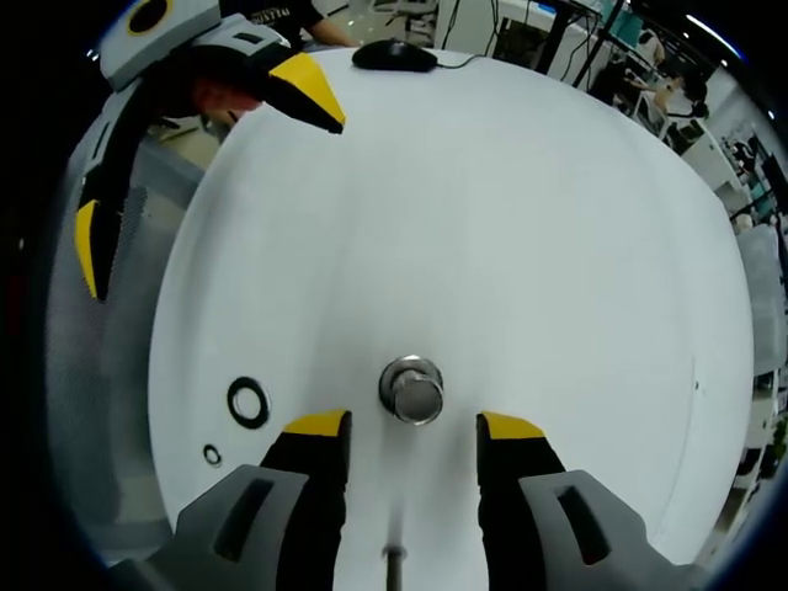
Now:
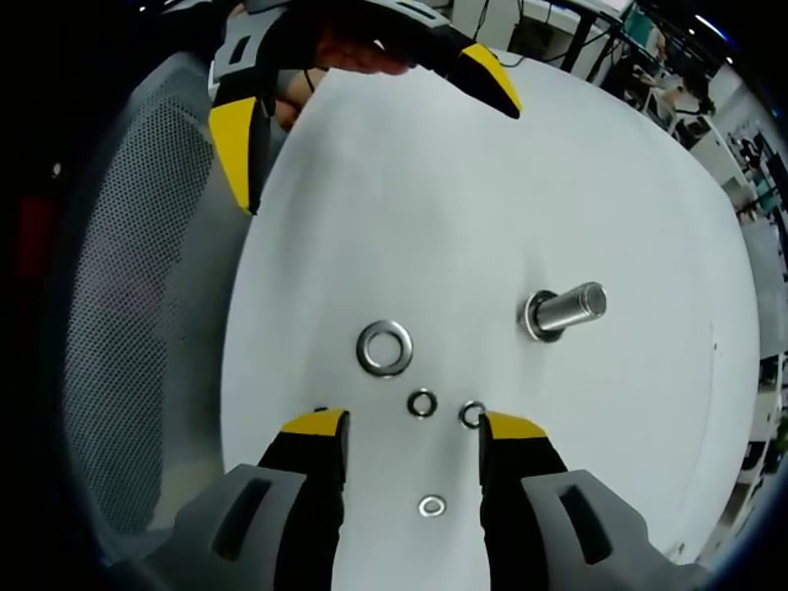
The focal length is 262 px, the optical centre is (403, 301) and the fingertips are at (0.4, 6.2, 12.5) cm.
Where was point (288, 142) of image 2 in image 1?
[203, 182]
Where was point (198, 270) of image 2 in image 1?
[131, 311]
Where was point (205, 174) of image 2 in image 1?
[134, 228]
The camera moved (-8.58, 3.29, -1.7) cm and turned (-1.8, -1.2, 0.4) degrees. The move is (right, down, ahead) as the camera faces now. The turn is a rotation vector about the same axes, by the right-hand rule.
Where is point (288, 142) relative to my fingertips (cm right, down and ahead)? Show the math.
In image 1: (203, 182)
Lens distortion: too large to triangulate
Depth ≈ 20.5 cm
Right of the camera ≈ -11.3 cm
Down from the camera ≈ -15.7 cm
Offset = (right, down, depth) − fingertips = (-11.3, -15.7, 20.5) − (0.4, 6.2, 12.5) = (-11.7, -21.9, 8.0) cm
Is that point where the fingertips would close? no
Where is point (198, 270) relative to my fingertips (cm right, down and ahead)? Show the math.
In image 1: (131, 311)
Lens distortion: too large to triangulate
Depth ≈ 16.7 cm
Right of the camera ≈ -16.9 cm
Down from the camera ≈ -2.6 cm
Offset = (right, down, depth) − fingertips = (-16.9, -2.6, 16.7) − (0.4, 6.2, 12.5) = (-17.3, -8.8, 4.2) cm
Is that point where the fingertips would close? no
